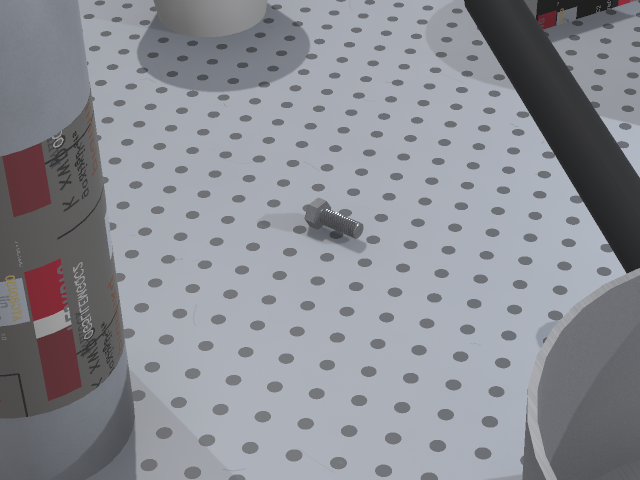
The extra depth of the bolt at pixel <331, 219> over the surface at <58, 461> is 128 mm.
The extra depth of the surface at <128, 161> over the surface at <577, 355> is 233 mm.
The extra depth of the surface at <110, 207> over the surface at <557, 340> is 224 mm.
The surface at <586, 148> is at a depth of 512 mm.
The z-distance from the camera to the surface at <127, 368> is 535 mm.
